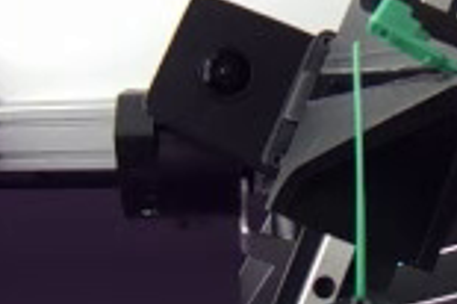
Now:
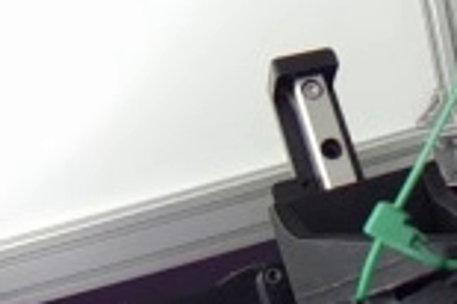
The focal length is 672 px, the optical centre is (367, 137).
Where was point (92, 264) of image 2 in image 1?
hidden
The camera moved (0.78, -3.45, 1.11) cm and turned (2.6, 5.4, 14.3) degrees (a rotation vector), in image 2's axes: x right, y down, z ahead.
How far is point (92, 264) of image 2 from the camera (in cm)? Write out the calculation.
Same point in image 1: hidden, so can't triangulate
Estimated depth ≈ 72.7 cm
